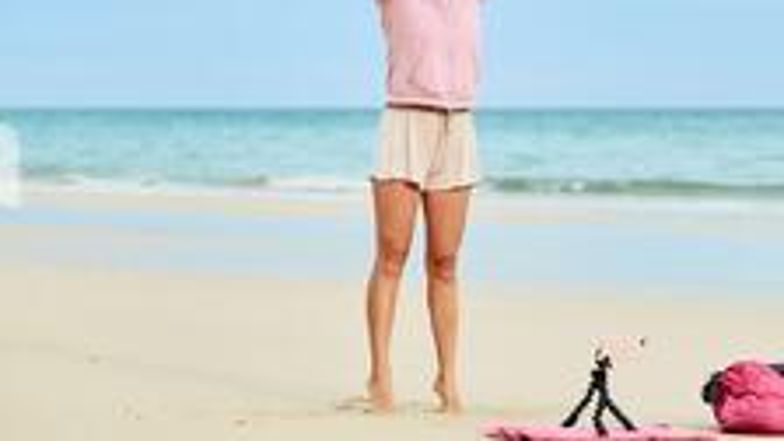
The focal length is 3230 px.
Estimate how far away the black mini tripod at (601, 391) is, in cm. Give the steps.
Edge pixels: (600, 346), (600, 437)
True size ≈ 25.0 cm
Apparent size = 437 - 346 = 91 px
Distance from the camera = focal length × true size / apparent size = 3230 × 25.0 / 91 = 887.4 cm
